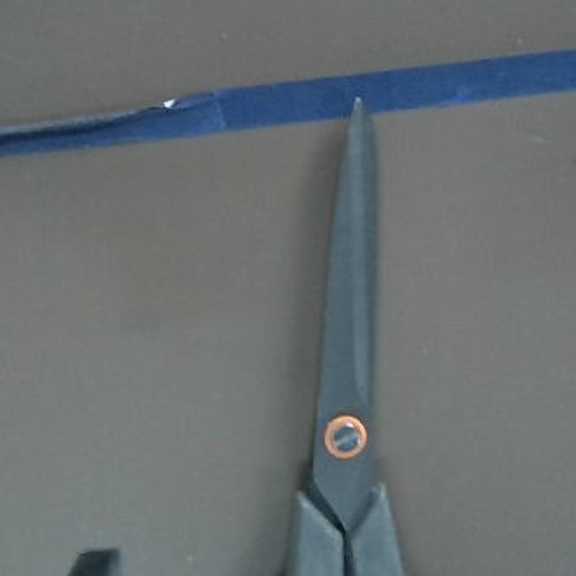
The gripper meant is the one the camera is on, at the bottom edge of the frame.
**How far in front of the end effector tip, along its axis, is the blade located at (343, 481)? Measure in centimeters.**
~4.2 cm.

